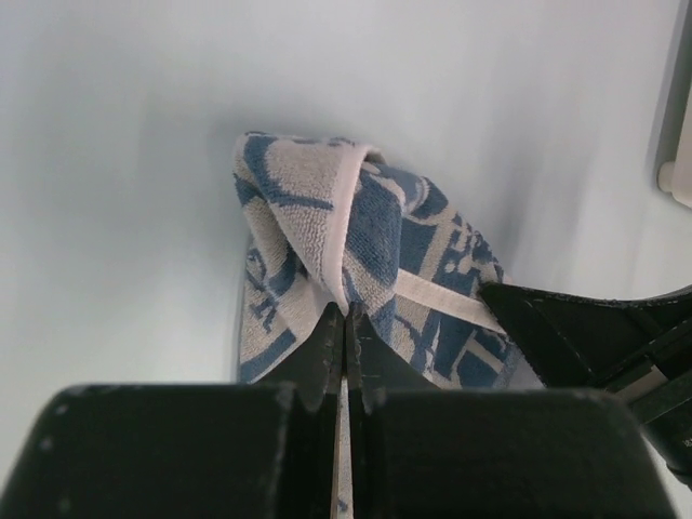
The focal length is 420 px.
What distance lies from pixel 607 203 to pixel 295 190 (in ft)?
1.14

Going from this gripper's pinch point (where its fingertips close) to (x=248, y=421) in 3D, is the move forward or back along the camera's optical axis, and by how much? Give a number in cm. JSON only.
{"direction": "back", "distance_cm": 11.6}

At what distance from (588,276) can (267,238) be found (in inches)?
12.76

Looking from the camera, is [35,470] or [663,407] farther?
[663,407]

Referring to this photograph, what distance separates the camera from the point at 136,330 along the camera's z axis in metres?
0.21

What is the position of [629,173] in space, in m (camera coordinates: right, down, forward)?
(0.271, -0.086, 0.400)

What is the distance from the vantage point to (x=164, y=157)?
204 mm

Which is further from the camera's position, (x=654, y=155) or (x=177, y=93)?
(x=654, y=155)

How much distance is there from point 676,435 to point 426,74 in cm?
24.3

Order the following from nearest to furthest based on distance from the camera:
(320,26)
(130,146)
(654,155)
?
(130,146) < (320,26) < (654,155)

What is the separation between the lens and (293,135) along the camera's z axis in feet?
0.77

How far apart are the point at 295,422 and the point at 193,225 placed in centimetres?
19.2

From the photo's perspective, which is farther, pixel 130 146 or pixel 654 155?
pixel 654 155

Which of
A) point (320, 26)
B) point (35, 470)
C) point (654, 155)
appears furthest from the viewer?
point (654, 155)

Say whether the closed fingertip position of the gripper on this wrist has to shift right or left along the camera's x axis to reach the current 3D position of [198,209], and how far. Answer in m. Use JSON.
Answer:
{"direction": "left", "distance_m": 0.074}

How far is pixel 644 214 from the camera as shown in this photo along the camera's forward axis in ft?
1.38

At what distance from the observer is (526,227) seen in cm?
33.6

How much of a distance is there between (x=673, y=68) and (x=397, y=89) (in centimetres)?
34.5

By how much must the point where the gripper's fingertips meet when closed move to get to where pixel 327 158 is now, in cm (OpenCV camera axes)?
(-0.6, -5.8, 1.4)

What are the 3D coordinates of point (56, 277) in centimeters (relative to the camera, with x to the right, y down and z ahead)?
(-13.0, 0.6, 18.9)

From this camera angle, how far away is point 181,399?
1.35 inches

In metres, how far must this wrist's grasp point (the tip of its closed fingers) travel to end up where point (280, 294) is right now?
0.06

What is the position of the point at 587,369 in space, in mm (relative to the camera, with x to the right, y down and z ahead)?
(133, 59, 232)

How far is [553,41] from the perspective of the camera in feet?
1.08

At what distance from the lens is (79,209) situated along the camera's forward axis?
0.19 metres

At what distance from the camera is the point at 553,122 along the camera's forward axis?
338 mm

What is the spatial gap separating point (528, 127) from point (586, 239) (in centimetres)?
12.5
